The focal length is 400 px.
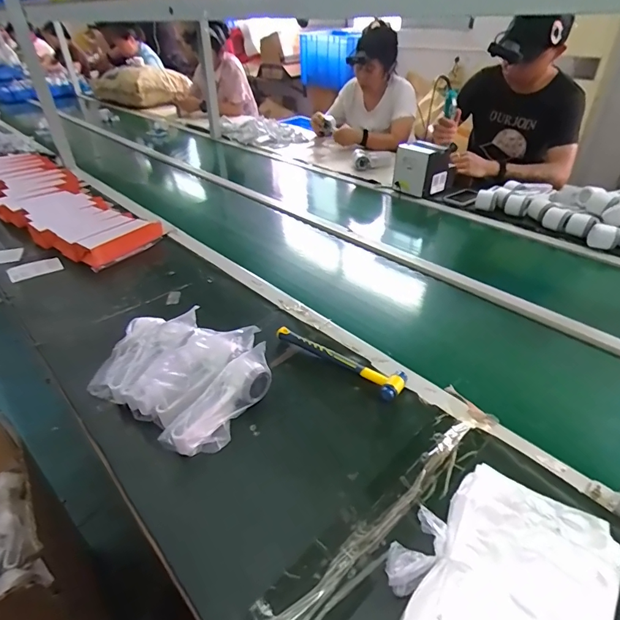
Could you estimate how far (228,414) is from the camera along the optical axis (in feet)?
1.941

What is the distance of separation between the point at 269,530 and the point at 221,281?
574 millimetres

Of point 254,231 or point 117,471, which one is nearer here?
point 117,471

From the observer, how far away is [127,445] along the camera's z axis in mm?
577

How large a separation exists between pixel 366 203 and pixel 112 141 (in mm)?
1576

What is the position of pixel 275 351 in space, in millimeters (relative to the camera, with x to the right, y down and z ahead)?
(-64, 76, 741)

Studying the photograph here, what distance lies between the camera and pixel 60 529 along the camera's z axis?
0.888m

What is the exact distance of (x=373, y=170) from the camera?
1576 mm

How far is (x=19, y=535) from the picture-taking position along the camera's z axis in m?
0.772

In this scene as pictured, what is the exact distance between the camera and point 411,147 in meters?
1.277

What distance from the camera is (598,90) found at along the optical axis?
6.978 ft

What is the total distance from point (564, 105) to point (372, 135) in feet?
2.438

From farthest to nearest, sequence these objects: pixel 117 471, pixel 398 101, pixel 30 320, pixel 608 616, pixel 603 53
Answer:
pixel 603 53 > pixel 398 101 > pixel 30 320 > pixel 117 471 > pixel 608 616

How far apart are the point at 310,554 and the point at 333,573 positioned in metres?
0.032

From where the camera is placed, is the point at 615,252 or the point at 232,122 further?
the point at 232,122

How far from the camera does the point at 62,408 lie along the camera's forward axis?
4.906ft

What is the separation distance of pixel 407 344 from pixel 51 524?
0.911 metres

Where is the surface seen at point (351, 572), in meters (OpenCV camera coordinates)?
(0.045, 0.284, 0.434)

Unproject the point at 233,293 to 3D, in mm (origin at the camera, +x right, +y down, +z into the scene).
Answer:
(-171, -37, 892)

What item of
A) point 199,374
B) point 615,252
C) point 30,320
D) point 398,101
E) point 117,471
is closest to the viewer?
point 117,471

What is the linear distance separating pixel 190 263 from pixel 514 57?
3.733ft

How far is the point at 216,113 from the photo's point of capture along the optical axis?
200.3cm

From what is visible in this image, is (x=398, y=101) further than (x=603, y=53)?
No
